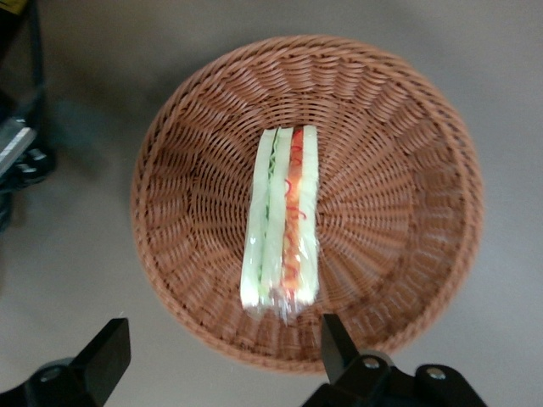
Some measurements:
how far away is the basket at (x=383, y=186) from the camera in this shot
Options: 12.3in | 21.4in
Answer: 12.3in
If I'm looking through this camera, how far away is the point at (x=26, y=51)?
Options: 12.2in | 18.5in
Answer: 12.2in
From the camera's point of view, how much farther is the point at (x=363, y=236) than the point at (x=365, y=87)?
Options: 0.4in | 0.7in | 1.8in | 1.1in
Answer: 1.8in
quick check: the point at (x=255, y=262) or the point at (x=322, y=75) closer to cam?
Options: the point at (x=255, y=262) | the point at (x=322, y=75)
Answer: the point at (x=255, y=262)
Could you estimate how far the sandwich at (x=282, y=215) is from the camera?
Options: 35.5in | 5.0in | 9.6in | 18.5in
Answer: 9.6in
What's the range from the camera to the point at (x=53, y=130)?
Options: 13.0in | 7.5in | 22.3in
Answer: 13.0in
